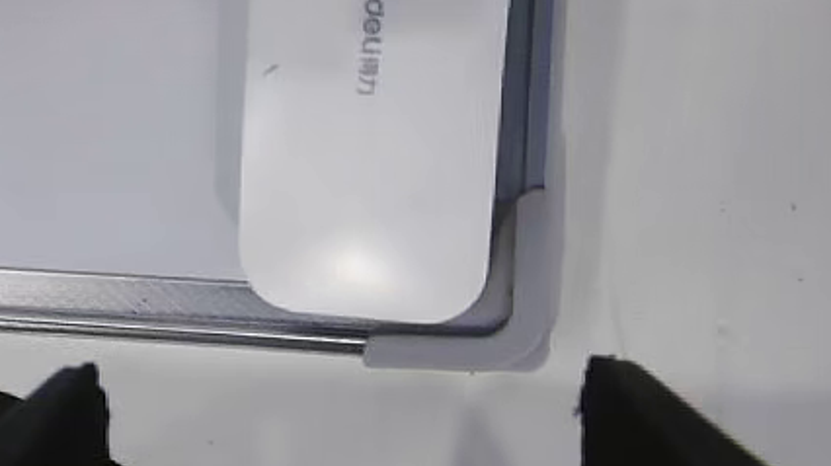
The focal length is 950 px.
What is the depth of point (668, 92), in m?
0.253
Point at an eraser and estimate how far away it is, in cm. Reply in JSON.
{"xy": [381, 53], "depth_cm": 22.1}
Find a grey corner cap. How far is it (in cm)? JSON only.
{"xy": [500, 342], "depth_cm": 24.4}
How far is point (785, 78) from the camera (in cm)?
24.8
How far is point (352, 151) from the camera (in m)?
0.225
